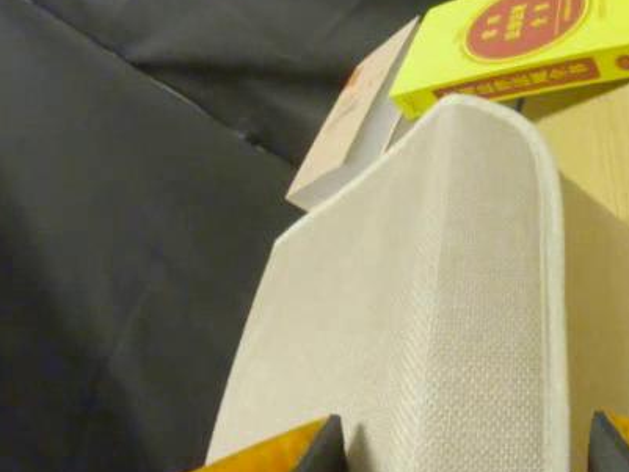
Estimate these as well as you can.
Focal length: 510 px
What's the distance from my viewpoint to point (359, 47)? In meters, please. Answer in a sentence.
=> The distance between the lens and point (359, 47) is 0.777 m.
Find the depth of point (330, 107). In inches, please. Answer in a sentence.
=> Along the camera's viewing axis, point (330, 107) is 35.6 in out.
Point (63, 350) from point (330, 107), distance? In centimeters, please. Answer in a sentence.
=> The Euclidean distance from point (63, 350) to point (330, 107) measures 69.8 cm.
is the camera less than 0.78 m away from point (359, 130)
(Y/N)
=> Y.
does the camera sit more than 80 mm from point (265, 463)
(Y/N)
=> Y.
